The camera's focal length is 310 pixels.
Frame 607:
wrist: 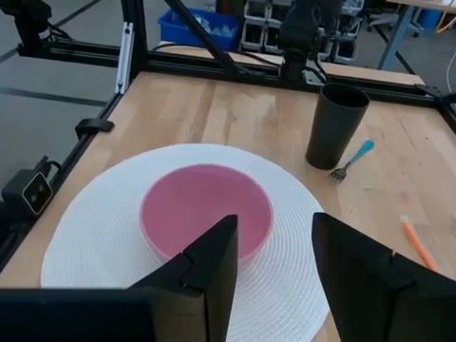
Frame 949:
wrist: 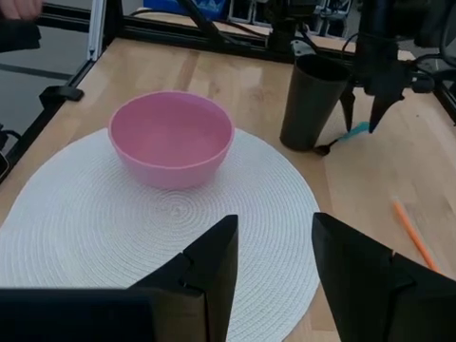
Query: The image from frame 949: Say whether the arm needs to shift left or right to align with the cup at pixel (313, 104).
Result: right
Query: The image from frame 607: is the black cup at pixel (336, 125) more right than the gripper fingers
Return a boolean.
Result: true
